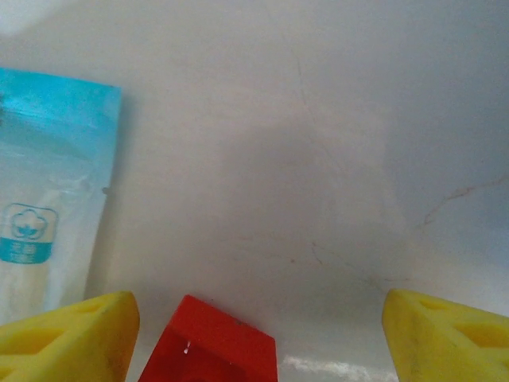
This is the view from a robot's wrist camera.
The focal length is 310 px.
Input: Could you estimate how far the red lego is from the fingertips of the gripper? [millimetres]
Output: 19 mm
